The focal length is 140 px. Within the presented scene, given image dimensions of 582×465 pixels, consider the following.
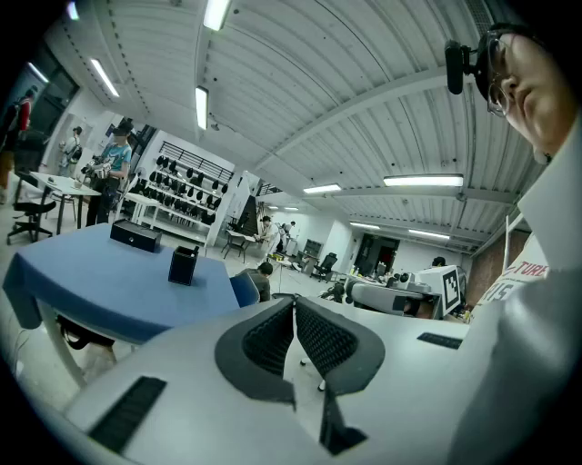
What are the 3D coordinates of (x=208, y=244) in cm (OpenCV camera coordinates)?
(-235.0, 38.0, 353.5)

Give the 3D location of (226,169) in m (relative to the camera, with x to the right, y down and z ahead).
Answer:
(-4.077, -3.909, 7.741)

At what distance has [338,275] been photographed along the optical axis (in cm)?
519.4

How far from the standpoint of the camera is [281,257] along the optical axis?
2250 millimetres

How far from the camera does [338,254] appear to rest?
5.028 metres

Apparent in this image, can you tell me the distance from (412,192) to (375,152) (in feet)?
3.960

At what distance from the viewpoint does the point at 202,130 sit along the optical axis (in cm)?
266.6

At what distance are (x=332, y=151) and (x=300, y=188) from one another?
250.4cm

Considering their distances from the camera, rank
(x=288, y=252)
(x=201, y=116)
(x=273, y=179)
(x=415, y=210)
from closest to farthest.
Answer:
(x=201, y=116)
(x=415, y=210)
(x=273, y=179)
(x=288, y=252)

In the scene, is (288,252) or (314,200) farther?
(288,252)

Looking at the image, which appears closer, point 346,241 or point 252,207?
point 346,241

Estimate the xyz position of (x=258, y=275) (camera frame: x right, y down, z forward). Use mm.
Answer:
(-354, 476, 1410)

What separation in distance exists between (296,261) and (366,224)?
9.711 ft

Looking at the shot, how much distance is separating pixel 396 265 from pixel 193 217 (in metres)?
6.911

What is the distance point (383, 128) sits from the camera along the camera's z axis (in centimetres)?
136.1

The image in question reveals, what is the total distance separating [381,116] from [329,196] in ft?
8.762

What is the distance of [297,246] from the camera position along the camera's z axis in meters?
5.457

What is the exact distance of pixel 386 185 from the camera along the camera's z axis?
256.8 cm

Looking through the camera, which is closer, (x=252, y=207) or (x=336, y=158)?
(x=336, y=158)

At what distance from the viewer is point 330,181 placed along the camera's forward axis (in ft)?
11.455

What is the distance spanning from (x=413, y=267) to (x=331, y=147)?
16.298 feet

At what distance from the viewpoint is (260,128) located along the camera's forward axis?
2.287 m

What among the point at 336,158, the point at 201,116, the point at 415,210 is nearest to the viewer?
the point at 201,116
